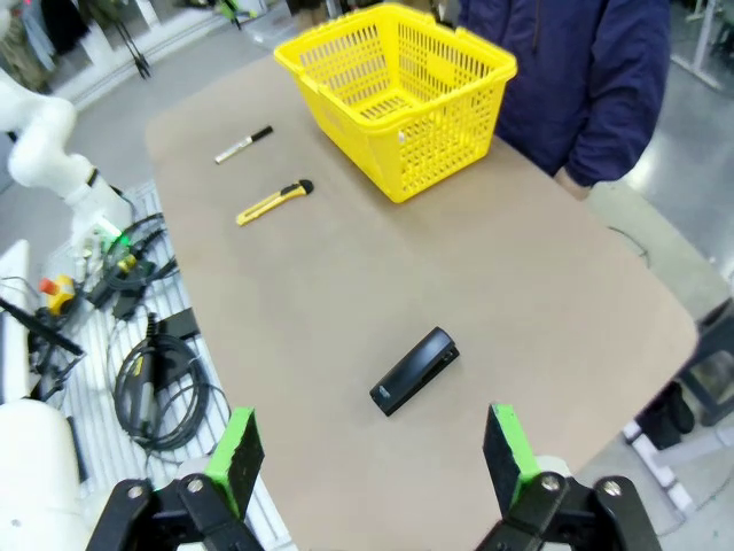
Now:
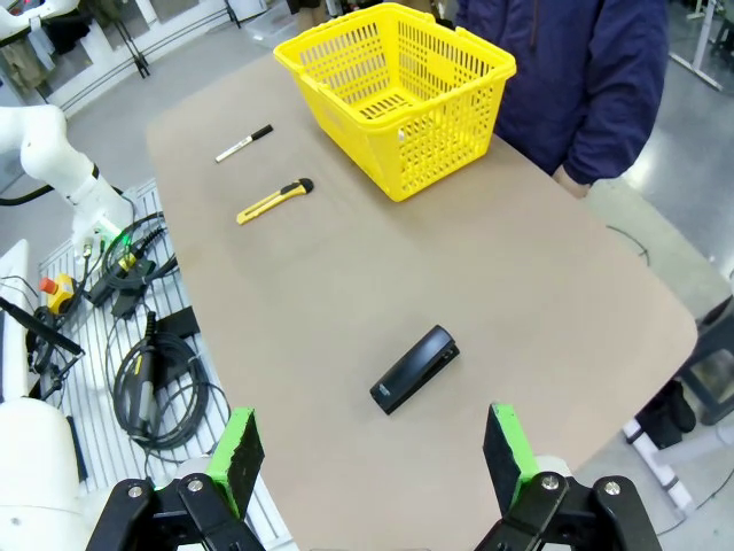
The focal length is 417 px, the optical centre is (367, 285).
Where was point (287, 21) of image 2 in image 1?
[287, 22]
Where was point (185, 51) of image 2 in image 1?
[185, 51]
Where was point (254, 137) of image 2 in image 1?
[253, 138]
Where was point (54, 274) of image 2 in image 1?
[54, 275]
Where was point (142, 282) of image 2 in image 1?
[142, 284]
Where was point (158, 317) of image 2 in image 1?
[159, 318]
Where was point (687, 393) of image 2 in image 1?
[686, 394]
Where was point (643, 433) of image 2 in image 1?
[643, 434]
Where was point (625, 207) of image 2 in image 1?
[625, 208]
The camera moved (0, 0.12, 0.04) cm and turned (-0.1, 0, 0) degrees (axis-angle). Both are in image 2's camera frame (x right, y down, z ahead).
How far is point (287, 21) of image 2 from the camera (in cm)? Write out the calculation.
Same point in image 1: (287, 22)
Lens distortion: too large to triangulate
Estimated depth ≈ 285.2 cm
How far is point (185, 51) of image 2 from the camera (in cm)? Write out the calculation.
Same point in image 1: (185, 51)
Lens distortion: too large to triangulate
Estimated depth ≈ 334.6 cm
